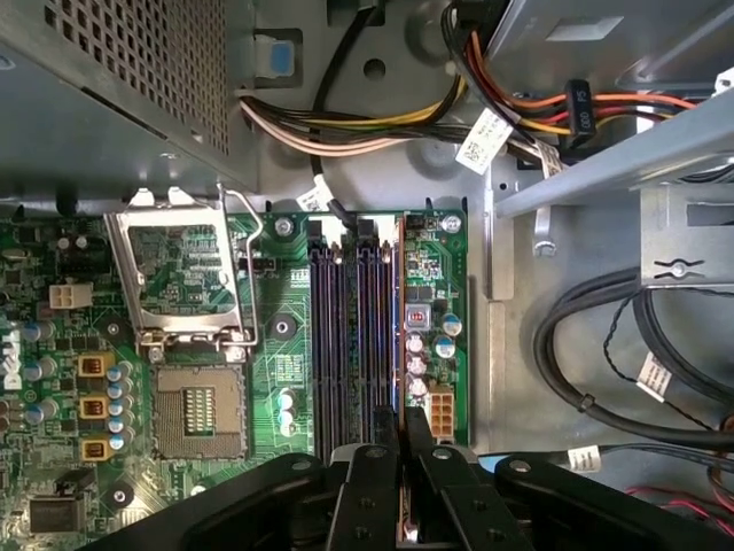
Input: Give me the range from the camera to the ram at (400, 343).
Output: 19.1 centimeters.
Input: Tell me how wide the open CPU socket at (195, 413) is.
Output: 3.9 centimeters.
